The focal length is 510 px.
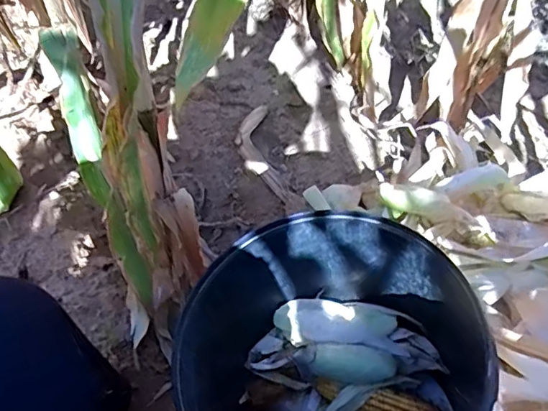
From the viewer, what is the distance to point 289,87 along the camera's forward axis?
1.405 meters

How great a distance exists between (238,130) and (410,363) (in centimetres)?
69.8

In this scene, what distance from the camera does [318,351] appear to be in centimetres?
69.3

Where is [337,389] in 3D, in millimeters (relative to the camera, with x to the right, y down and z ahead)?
(87, 251, 702)

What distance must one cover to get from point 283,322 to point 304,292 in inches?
2.17

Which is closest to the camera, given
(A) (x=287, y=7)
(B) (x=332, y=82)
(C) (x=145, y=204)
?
(C) (x=145, y=204)

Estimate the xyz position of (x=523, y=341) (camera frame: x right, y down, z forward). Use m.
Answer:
(0.325, 0.177, 0.667)

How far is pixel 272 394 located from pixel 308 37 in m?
1.183

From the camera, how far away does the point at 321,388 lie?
71.0 cm

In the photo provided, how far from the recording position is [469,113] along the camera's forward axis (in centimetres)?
109.4

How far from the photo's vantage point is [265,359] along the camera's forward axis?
0.709m

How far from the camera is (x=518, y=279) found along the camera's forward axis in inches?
29.93

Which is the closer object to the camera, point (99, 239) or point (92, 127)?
point (92, 127)

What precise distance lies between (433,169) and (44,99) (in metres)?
0.976

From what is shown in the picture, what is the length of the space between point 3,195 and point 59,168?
151mm

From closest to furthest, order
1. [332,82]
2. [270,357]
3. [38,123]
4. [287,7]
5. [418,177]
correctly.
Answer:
[270,357], [418,177], [38,123], [332,82], [287,7]

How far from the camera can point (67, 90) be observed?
713 millimetres

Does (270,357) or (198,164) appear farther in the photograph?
(198,164)

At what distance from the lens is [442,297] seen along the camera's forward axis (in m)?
0.573

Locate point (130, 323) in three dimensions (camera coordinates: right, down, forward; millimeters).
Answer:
(-237, 195, 846)

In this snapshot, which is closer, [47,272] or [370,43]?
[47,272]

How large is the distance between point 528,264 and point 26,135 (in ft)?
3.465

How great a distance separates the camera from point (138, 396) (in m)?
0.788
